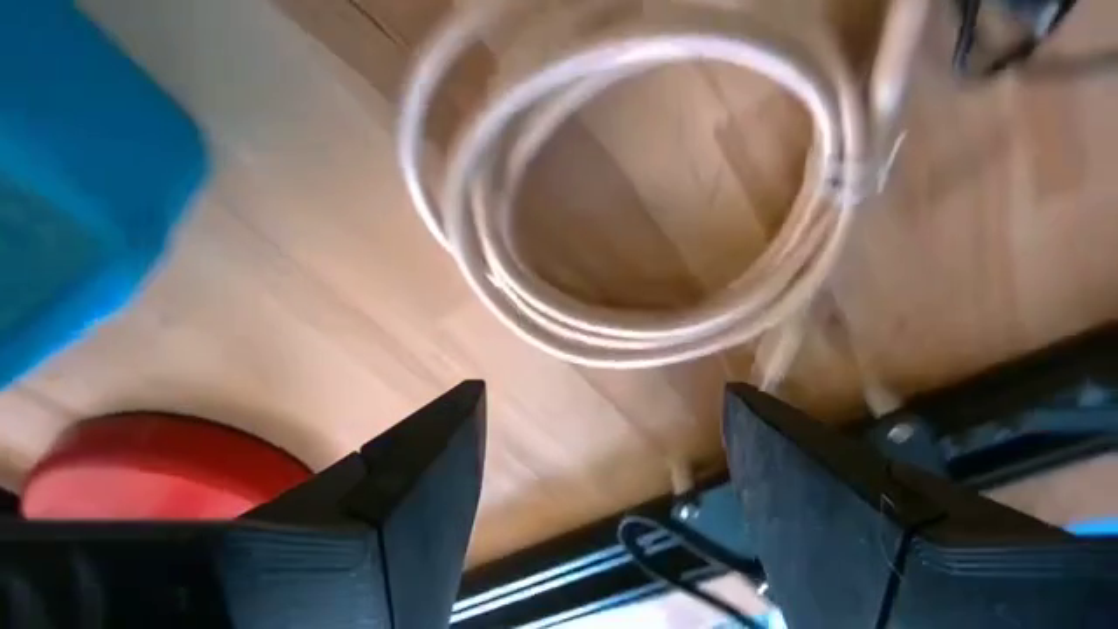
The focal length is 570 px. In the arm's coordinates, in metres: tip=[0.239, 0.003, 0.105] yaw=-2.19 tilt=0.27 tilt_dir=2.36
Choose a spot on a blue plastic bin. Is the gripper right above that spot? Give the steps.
Blue plastic bin: pixel (102, 156)
Where the gripper would land: (606, 181)
Gap right in the image: about -0.131 m
Gap up in the image: about 0.031 m
Image right, in the arm's axes = (cos(yaw), sin(yaw)) = (cos(-2.19), sin(-2.19)) = (-0.580, -0.814)
Image up, in the arm's axes = (-sin(yaw), cos(yaw)) = (0.814, -0.580)
Move = gap right * image right + gap up * image up = -0.131 * (-0.580, -0.814) + 0.031 * (0.814, -0.580) = (0.101, 0.089) m
Target = tip + move = (0.239, 0.003) + (0.101, 0.089) = (0.340, 0.092) m
Length of the move = sqrt(0.101^2 + 0.089^2) = 0.135 m
Lined up (within 0.02 m)? 0.135 >= 0.02, so no
